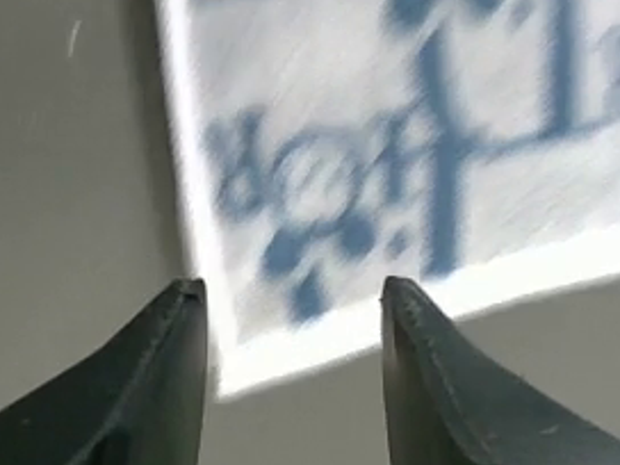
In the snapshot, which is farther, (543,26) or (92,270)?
(543,26)

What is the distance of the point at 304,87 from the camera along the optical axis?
0.681ft

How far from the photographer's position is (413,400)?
106 mm

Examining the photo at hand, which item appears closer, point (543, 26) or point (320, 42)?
point (320, 42)

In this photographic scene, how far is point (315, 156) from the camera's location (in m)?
0.22

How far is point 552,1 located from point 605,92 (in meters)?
0.03

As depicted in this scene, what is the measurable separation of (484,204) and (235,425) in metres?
0.09

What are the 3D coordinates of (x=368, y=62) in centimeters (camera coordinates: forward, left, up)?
(21.1, -1.4, 4.1)

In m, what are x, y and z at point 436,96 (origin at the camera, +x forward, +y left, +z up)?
(0.223, -0.032, 0.034)

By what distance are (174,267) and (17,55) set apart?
63 millimetres

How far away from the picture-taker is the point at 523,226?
0.831ft

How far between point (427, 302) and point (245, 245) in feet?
0.30

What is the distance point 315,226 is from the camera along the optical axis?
0.23 metres

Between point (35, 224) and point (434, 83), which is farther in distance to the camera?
point (434, 83)

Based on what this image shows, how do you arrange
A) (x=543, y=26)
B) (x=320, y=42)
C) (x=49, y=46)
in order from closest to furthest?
(x=49, y=46), (x=320, y=42), (x=543, y=26)

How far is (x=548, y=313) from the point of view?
0.28m

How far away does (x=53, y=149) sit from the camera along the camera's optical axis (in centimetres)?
19.3

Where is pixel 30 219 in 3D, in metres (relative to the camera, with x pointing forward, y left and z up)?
(0.197, 0.062, 0.003)

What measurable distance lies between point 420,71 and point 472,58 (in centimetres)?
1.5

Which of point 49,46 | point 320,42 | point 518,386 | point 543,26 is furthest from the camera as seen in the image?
point 543,26

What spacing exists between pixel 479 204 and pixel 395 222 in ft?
0.09

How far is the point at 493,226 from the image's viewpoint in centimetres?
24.9

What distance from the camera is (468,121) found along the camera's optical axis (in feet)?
0.76
